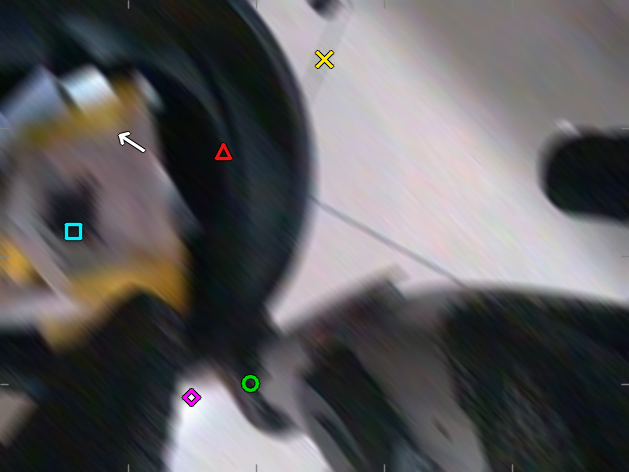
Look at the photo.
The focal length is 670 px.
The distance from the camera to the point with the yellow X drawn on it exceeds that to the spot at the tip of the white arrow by 11.6 inches.
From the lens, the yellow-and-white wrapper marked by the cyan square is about 15.6 inches away.
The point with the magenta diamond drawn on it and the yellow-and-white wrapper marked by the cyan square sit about 9.4 inches from each other.
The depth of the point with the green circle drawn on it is 21.9 inches.
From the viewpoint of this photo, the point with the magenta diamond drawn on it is 22.9 inches away.
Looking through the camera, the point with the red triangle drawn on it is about 18.9 inches away.
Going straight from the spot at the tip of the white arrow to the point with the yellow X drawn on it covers 13.5 inches.
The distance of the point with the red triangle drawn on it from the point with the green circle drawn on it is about 7.9 inches.
